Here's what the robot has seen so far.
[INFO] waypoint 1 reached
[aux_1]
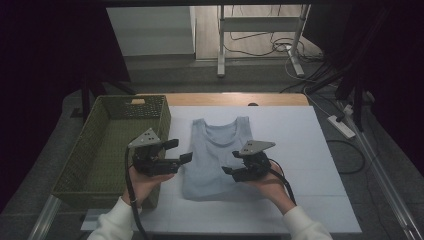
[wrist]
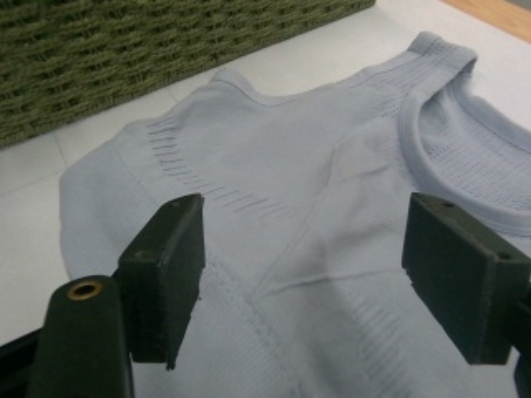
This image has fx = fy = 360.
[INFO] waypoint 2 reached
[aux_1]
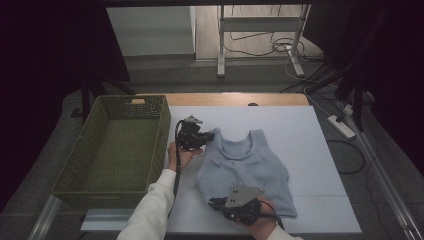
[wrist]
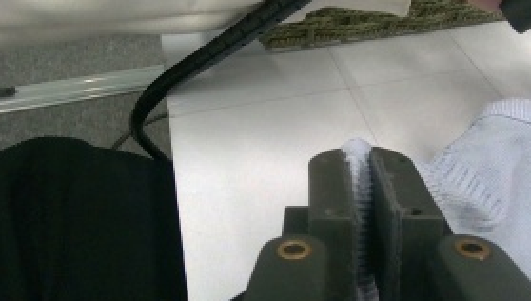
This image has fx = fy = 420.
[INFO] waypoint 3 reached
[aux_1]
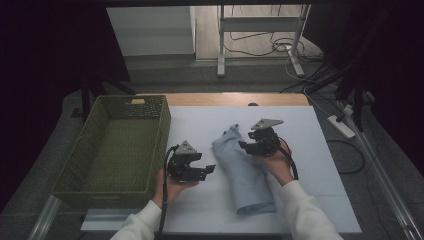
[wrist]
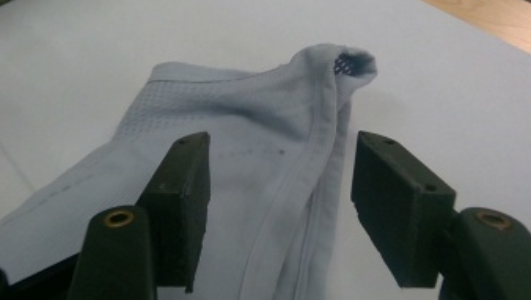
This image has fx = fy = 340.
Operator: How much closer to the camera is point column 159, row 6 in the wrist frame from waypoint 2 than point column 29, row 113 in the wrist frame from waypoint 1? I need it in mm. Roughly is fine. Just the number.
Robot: 53
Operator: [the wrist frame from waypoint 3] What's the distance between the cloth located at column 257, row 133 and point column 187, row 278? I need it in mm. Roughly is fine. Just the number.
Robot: 126
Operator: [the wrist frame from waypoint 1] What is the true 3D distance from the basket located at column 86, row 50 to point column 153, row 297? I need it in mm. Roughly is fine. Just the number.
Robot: 239
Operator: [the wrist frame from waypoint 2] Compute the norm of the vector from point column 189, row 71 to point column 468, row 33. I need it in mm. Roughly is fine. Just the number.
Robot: 201
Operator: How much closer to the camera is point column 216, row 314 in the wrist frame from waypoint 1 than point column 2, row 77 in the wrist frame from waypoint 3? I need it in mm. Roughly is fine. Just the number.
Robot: 37
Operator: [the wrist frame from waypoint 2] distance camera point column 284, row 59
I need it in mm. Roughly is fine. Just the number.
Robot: 273
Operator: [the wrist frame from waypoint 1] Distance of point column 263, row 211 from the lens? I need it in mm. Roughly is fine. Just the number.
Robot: 222
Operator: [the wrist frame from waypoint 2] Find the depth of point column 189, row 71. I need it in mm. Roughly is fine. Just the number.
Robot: 245
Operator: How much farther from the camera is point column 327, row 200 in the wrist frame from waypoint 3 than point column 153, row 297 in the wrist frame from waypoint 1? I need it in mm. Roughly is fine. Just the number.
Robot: 113
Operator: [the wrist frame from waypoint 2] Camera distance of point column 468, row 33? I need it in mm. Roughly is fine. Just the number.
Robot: 288
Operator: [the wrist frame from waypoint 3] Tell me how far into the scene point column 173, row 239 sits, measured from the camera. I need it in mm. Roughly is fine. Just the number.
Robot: 72
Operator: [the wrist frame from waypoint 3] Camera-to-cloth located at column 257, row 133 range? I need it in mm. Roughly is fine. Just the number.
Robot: 194
